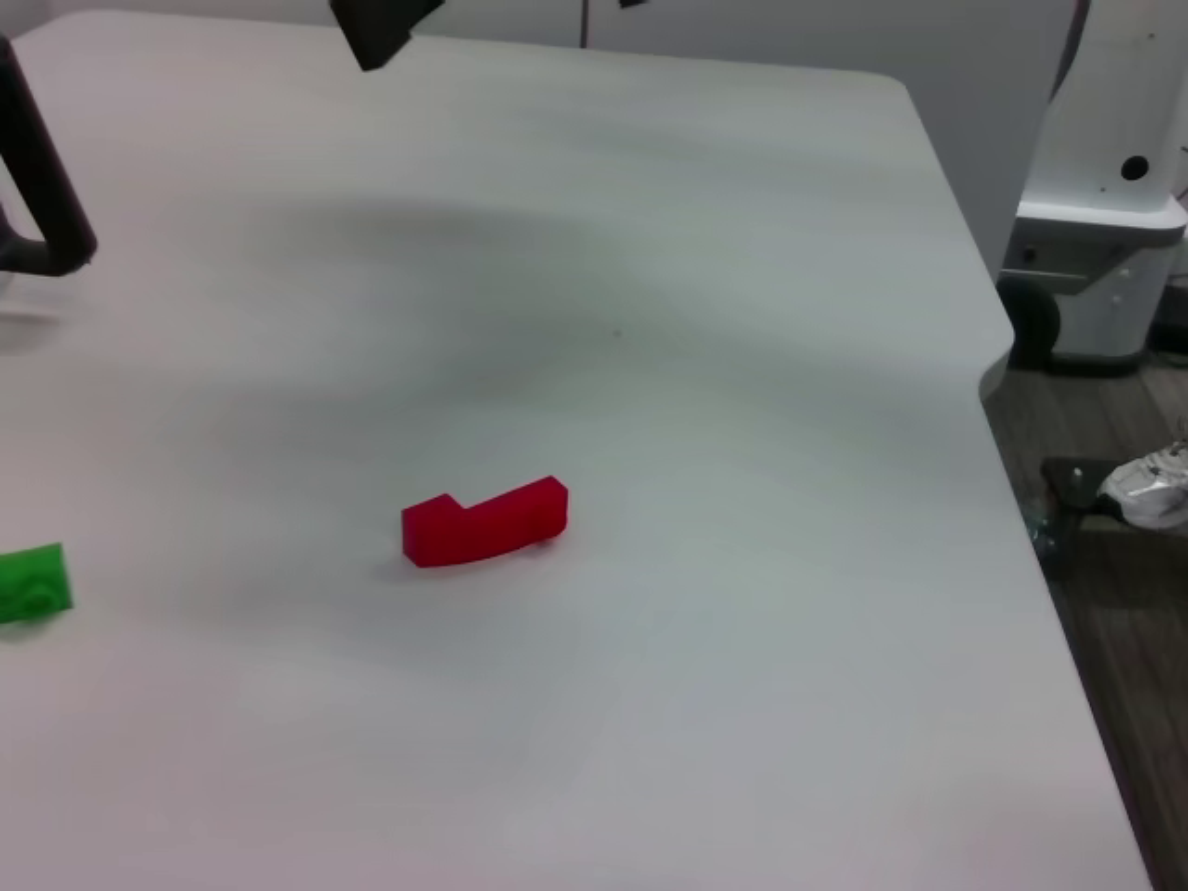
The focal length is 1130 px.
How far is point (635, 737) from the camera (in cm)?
27.6
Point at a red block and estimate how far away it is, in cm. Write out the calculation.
Location: (448, 533)
Edges: (403, 537), (567, 510)
Size in pixels = √((567 - 403)² + (537 - 510)²) = 166 px
True size ≈ 4.9 cm
Distance from the camera = focal length · true size / size in pixels = 1130 · 4.9 / 166 = 33.4 cm
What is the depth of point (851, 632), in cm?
31.1
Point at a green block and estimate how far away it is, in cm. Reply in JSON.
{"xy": [34, 585], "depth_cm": 29.5}
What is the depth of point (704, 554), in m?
0.336
